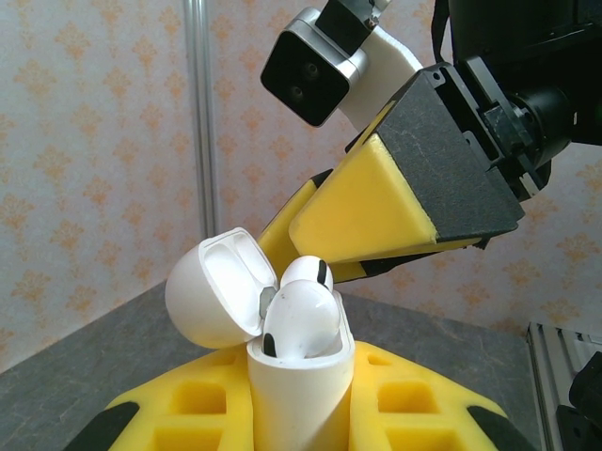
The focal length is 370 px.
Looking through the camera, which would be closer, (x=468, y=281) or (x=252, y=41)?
(x=468, y=281)

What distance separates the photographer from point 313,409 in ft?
0.21

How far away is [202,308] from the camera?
6.3 centimetres

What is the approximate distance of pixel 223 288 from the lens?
0.227 ft

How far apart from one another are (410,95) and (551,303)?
2.337 feet

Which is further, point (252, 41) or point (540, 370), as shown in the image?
point (252, 41)

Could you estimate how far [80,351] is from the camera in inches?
23.02

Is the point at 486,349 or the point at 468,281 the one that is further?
the point at 468,281

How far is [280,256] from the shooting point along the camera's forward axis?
16.8 cm

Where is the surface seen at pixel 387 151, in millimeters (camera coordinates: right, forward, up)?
(25, 102, 21)

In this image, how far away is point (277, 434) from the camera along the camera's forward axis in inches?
2.53

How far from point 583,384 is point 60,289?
747mm

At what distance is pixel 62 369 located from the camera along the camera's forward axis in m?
0.55

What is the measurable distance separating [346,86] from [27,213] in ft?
1.95

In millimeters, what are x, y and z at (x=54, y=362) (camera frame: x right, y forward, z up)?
(-372, 563, -209)

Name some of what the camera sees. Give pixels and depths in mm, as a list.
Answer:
- open white charging case (301, 400): 62 mm

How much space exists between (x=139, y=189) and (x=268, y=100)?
32.6 cm

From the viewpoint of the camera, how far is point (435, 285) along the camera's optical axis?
74.1 centimetres
